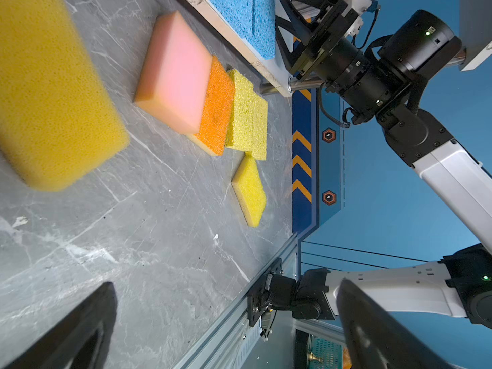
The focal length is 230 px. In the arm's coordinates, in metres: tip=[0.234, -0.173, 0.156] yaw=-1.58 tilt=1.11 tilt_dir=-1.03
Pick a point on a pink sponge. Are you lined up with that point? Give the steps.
Pink sponge: pixel (174, 80)
Where the gripper would land if it went straight down: (53, 241)
Offset right in the image ≈ 0.090 m
Offset up in the image ≈ 0.134 m
Image right, in the arm's axes = (cos(yaw), sin(yaw)) = (cos(-1.58), sin(-1.58)) = (-0.009, -1.000)
Image up, in the arm's axes = (-sin(yaw), cos(yaw)) = (1.000, -0.009)
Move = offset right × image right + offset up × image up = 0.090 × (-0.009, -1.000) + 0.134 × (1.000, -0.009) = (0.133, -0.091) m
New position = tip + move = (0.234, -0.173) + (0.133, -0.091) = (0.367, -0.264) m
Length of the move = √(0.133² + (-0.091)²) = 0.161 m
Lined up (within 0.02 m)? 0.161 ≥ 0.02, so no
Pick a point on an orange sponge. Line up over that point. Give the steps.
Orange sponge: pixel (219, 100)
Where the gripper would land if it went straight down: (53, 241)
Offset right in the image ≈ 0.189 m
Offset up in the image ≈ 0.141 m
Image right, in the arm's axes = (cos(yaw), sin(yaw)) = (cos(-1.58), sin(-1.58)) = (-0.009, -1.000)
Image up, in the arm's axes = (-sin(yaw), cos(yaw)) = (1.000, -0.009)
Move = offset right × image right + offset up × image up = 0.189 × (-0.009, -1.000) + 0.141 × (1.000, -0.009) = (0.139, -0.190) m
New position = tip + move = (0.234, -0.173) + (0.139, -0.190) = (0.373, -0.363) m
Length of the move = √(0.139² + (-0.190)²) = 0.235 m
Lined up already (within 0.02 m)? 0.235 ≥ 0.02, so no
